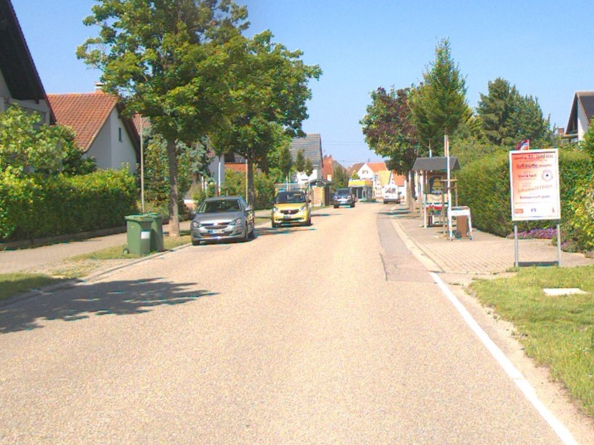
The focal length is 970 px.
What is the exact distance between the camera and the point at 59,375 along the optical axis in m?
8.61

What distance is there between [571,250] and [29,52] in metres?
24.9

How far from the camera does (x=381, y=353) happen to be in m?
9.24

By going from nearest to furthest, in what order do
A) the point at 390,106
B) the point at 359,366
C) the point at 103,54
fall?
the point at 359,366 → the point at 103,54 → the point at 390,106

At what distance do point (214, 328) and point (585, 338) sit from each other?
413cm

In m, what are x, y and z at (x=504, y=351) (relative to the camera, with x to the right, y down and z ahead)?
(2.04, 1.22, 9.46)

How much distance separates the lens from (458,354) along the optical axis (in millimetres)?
9187

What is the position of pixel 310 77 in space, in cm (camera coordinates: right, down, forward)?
(77, -809, 5651)

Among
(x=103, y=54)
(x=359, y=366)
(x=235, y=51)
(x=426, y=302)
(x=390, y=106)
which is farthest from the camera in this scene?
(x=390, y=106)

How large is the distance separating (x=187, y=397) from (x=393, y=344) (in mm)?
2990

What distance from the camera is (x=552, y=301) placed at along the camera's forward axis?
12668 millimetres

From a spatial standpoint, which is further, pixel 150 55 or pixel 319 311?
pixel 150 55

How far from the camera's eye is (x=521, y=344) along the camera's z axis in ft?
32.3

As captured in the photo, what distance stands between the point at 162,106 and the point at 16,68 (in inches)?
315

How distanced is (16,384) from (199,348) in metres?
1.98

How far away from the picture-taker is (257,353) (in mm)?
9335

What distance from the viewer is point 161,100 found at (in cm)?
3507

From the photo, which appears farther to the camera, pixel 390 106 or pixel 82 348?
pixel 390 106

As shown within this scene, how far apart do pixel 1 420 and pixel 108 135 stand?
49154mm

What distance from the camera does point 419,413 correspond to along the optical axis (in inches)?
266

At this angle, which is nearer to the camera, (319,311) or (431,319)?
(431,319)

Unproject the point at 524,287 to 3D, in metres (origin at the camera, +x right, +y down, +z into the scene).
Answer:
(3.47, 0.95, 14.62)

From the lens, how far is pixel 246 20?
36811 millimetres
